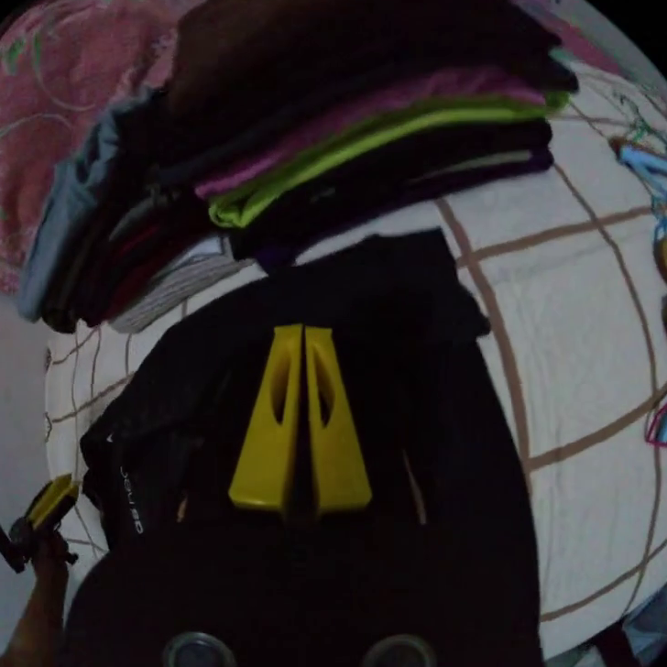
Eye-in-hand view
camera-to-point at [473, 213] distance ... 267 mm.
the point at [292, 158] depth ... 191 mm.
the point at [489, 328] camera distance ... 233 mm.
